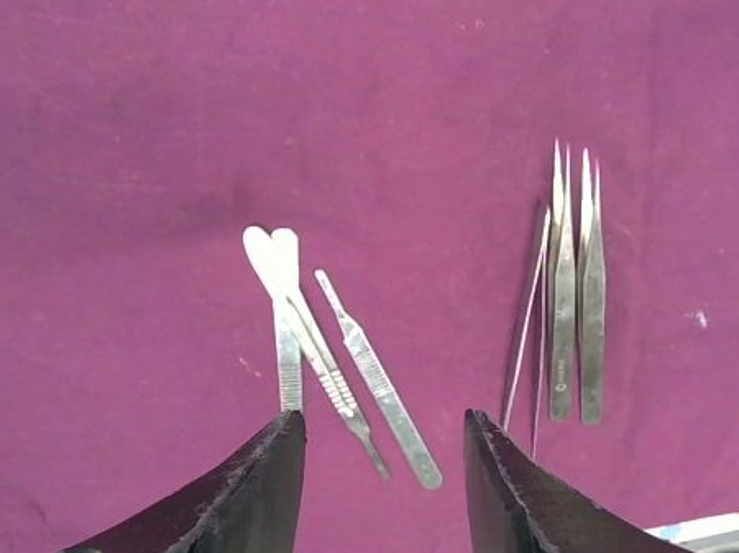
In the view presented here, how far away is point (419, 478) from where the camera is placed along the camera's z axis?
302 mm

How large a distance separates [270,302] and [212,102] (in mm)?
79

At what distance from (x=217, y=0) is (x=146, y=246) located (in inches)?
3.66

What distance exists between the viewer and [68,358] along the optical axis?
267 millimetres

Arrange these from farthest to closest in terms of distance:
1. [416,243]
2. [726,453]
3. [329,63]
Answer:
1. [726,453]
2. [416,243]
3. [329,63]

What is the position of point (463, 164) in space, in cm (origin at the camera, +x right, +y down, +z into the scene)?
(3.7, -4.3, 24.9)

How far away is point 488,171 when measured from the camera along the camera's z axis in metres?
0.25

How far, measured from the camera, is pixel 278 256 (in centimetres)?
25.8

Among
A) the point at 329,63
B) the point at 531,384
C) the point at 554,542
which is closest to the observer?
the point at 554,542

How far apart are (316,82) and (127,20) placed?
0.214 ft

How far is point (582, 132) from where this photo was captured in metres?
0.25

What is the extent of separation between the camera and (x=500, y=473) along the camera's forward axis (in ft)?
0.32

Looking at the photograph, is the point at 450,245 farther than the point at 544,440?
No

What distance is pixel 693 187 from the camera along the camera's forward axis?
25.8cm

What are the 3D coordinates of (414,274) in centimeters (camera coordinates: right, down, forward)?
(1.9, -0.1, 26.4)

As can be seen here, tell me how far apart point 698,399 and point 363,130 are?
0.21 meters

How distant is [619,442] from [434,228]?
0.15 metres

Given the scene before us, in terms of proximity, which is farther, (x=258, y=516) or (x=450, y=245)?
(x=450, y=245)

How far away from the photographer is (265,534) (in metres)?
0.10

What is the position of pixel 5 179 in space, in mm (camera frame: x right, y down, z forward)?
(-130, -34, 241)

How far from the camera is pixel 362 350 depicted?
0.902ft

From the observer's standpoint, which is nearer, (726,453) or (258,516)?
(258,516)

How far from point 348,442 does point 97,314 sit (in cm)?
11.9
